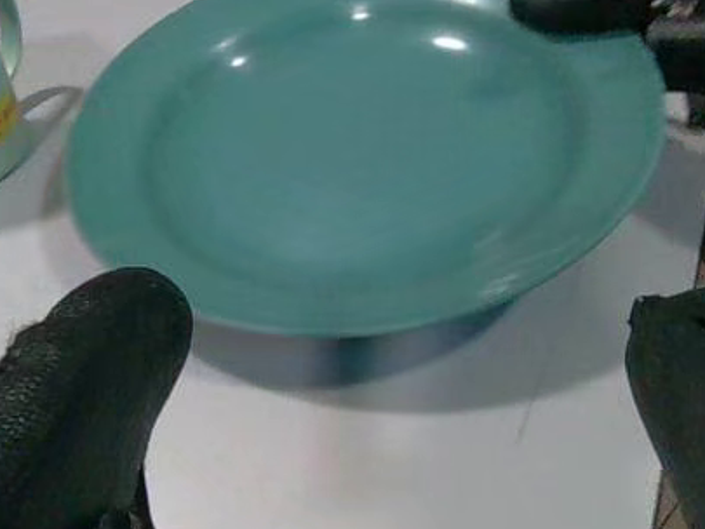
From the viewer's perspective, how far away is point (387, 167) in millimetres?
284

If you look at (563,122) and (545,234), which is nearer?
(545,234)

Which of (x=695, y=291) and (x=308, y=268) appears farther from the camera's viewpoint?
(x=308, y=268)

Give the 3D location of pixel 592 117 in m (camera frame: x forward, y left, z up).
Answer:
(0.266, -0.090, 0.055)

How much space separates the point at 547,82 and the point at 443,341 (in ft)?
0.416

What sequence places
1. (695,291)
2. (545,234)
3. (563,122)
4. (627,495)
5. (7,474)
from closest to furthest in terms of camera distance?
1. (7,474)
2. (695,291)
3. (627,495)
4. (545,234)
5. (563,122)

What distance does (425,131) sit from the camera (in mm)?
297

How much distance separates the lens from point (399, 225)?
263mm

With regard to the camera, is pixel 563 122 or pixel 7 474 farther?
pixel 563 122

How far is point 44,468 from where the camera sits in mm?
63

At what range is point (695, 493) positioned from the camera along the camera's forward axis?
83mm

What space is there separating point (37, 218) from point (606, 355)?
22.2 centimetres

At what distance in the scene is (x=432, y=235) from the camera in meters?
0.259

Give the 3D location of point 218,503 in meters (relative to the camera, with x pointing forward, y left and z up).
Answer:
(0.202, 0.038, -0.067)

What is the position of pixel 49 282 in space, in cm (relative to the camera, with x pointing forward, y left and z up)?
(26.1, 11.1, -0.7)

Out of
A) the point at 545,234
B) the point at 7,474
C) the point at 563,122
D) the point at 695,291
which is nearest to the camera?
the point at 7,474

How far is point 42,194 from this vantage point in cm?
29.7

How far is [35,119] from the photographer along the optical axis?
33.7 cm

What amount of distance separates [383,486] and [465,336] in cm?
5.8

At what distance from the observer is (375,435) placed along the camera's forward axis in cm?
21.4

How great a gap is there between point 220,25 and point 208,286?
0.163 m

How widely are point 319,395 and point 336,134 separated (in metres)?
0.122

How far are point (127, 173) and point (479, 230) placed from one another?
0.444 ft
